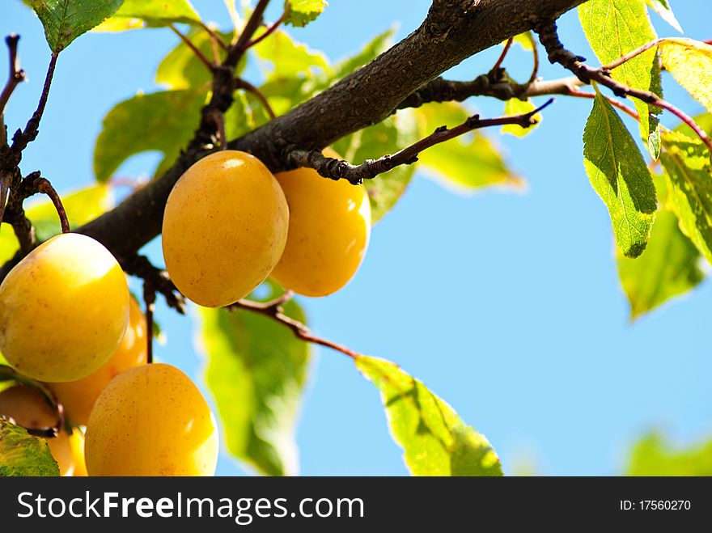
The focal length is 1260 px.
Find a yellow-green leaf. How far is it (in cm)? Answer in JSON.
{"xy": [619, 177], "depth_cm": 33.1}
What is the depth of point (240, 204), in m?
0.322
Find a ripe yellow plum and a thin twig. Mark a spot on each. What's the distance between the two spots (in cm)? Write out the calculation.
Ripe yellow plum: at (224, 228), depth ~ 32.0 cm
Thin twig: at (404, 154), depth ~ 28.4 cm
Difference across the image ~ 4.7 cm
Depth difference = 32.0 - 28.4 = 3.6 cm
Straight-line distance = sqrt(difference across the image**2 + depth difference**2) = sqrt(4.7**2 + 3.6**2) = 5.9 cm
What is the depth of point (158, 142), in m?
0.466
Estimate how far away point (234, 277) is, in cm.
32.2
